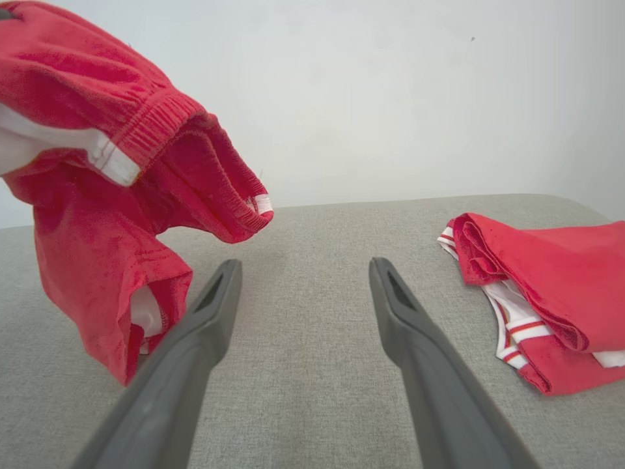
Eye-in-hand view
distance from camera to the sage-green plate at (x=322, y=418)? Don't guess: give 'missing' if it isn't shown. missing
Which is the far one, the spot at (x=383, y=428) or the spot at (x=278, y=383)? the spot at (x=278, y=383)
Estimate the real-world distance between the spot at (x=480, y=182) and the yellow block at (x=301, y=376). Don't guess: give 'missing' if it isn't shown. missing
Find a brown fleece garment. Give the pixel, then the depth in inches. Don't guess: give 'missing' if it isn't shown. missing
